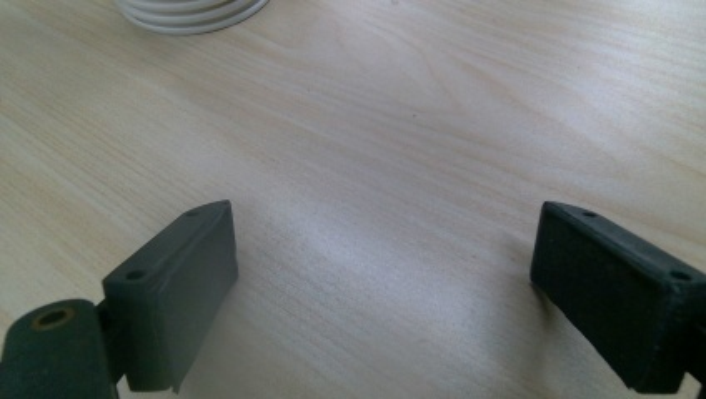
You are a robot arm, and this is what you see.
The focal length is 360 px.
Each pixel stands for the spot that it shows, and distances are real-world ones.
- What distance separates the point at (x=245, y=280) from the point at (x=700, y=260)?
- 5.1 inches
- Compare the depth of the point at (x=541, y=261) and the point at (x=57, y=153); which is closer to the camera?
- The point at (x=541, y=261)
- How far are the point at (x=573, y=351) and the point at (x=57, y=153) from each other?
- 6.6 inches
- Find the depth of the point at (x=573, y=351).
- 3.6 inches
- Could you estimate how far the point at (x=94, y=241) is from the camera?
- 4.2 inches
